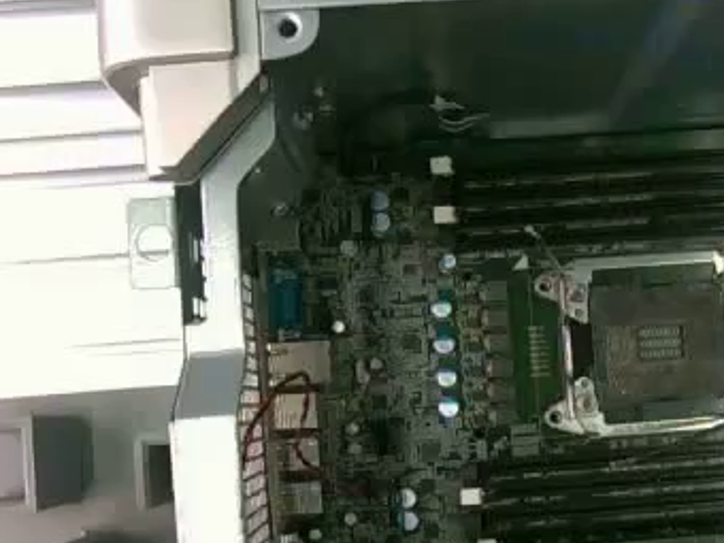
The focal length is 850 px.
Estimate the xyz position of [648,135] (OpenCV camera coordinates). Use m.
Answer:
(0.124, -0.059, 0.362)

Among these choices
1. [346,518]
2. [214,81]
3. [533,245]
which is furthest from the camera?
[533,245]

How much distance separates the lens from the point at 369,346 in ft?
1.172

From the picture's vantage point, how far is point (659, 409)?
0.344 meters

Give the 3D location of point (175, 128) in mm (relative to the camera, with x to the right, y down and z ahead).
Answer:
(-46, -35, 221)

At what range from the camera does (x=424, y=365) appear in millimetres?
354

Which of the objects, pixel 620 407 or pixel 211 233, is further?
pixel 620 407

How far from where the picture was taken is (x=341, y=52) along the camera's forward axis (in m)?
0.259

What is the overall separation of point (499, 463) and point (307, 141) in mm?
151

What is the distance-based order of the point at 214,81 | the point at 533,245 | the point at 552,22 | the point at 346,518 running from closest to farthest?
the point at 214,81 < the point at 552,22 < the point at 346,518 < the point at 533,245

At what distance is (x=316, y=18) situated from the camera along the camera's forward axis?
8.78 inches

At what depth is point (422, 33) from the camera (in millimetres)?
245

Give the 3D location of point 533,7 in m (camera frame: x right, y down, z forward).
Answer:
(0.046, -0.069, 0.227)

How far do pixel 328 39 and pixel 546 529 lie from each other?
212mm

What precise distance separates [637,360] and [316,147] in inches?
6.34

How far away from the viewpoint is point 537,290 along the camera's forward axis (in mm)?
355

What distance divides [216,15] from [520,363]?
0.194m

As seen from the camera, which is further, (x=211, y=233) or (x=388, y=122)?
(x=388, y=122)

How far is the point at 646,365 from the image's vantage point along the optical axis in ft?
1.134

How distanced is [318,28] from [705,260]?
0.689ft

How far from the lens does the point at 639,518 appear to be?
337 mm

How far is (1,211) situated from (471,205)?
21.1cm

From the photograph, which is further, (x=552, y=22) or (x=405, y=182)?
(x=405, y=182)
